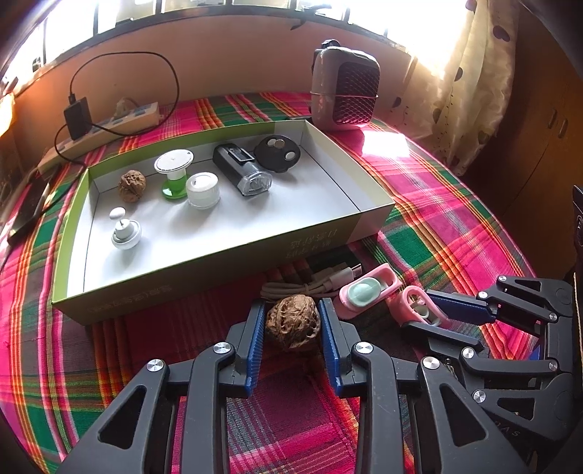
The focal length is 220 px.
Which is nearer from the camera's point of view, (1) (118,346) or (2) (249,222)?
(1) (118,346)

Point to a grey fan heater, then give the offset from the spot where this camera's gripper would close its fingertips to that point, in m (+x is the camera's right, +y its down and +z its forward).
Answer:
(346, 93), offset (0.074, -0.241, 0.112)

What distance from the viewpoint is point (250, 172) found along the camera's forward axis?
0.171 metres

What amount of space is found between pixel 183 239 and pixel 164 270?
0.057 metres

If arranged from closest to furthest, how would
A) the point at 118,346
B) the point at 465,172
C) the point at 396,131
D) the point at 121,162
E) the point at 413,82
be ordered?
the point at 118,346 < the point at 121,162 < the point at 396,131 < the point at 413,82 < the point at 465,172

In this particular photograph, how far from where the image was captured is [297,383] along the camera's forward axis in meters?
0.105

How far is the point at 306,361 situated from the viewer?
11.3 cm

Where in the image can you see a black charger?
[77, 119]

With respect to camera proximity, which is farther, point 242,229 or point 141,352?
point 242,229

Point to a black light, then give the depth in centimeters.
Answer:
[242, 170], 17.3 centimeters

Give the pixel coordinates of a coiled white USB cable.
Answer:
(313, 283)

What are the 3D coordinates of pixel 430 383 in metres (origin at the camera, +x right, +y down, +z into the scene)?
(0.047, 0.045, 0.054)

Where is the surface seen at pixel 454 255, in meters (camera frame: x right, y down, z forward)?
(0.160, 0.008, 0.178)

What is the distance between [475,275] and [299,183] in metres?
0.199

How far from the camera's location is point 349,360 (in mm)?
74

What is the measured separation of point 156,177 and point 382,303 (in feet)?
0.739

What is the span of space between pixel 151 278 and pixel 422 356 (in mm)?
169

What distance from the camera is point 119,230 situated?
0.122 m

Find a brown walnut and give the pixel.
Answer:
(293, 323)

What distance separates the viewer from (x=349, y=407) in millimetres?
98

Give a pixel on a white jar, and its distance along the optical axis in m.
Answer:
[202,190], 0.155 m

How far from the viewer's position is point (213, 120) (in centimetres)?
28.8

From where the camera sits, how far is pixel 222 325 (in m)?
0.119
